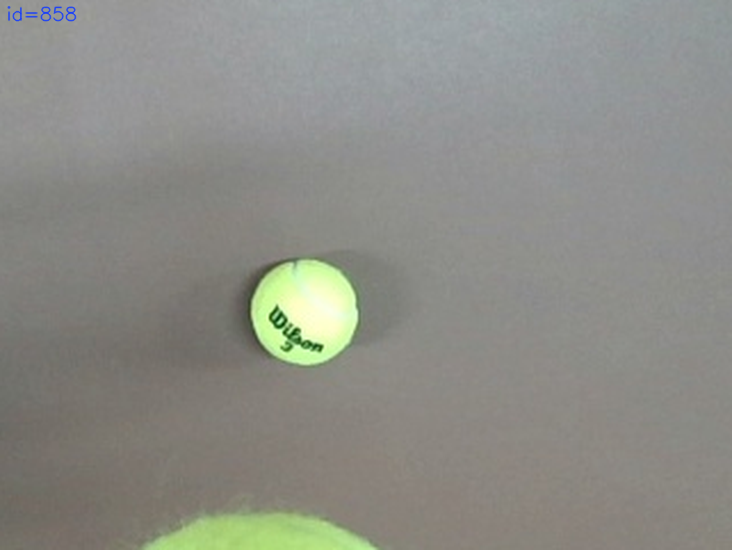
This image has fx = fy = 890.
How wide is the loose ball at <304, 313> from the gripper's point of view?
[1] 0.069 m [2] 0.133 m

[1] 0.069 m

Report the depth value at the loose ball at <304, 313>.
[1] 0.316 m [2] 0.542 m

[2] 0.542 m

